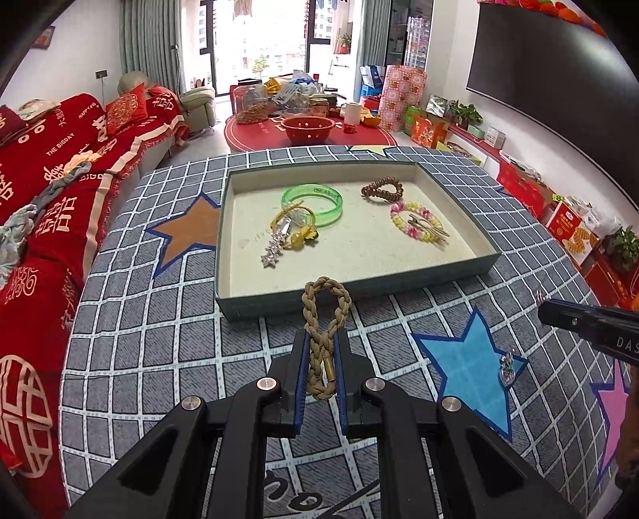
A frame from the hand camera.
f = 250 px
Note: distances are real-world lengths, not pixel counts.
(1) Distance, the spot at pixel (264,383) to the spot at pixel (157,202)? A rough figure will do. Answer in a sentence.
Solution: The spot at pixel (264,383) and the spot at pixel (157,202) sit about 0.38 m from each other.
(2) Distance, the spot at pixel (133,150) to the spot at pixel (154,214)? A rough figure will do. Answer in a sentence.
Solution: The spot at pixel (133,150) and the spot at pixel (154,214) sit about 1.16 m from each other.
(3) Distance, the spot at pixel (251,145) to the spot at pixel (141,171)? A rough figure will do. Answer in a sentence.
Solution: The spot at pixel (251,145) and the spot at pixel (141,171) sit about 0.88 m from each other.
